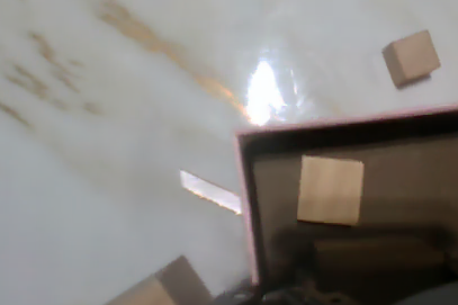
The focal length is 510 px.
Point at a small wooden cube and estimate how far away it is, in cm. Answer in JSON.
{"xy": [331, 176], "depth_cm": 23.1}
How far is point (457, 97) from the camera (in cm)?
27.3
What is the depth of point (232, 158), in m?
0.270
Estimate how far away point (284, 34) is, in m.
0.269
